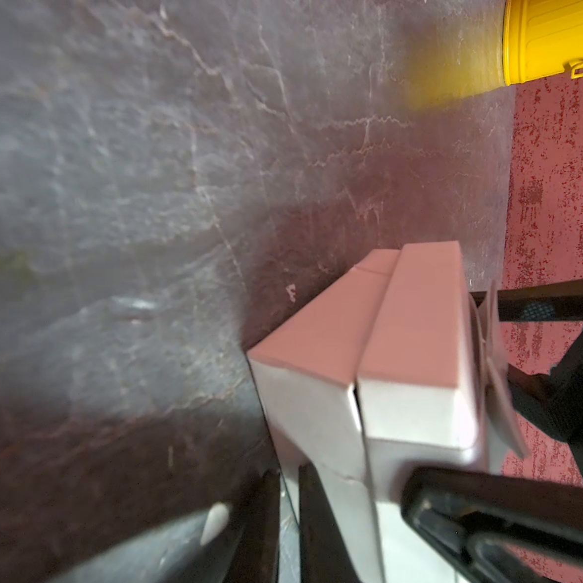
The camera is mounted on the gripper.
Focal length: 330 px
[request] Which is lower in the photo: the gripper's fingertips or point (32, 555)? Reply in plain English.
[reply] Point (32, 555) is lower in the photo.
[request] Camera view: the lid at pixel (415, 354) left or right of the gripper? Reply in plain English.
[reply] Aligning the TCP with the lid at pixel (415, 354) requires a shift to the right.
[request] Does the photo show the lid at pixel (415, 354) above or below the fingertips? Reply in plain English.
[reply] The lid at pixel (415, 354) appears above the fingertips in the photo.
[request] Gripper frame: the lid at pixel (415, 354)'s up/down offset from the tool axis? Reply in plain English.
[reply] In the gripper frame, the vertical correction needed to align with the lid at pixel (415, 354) is 45 mm up.
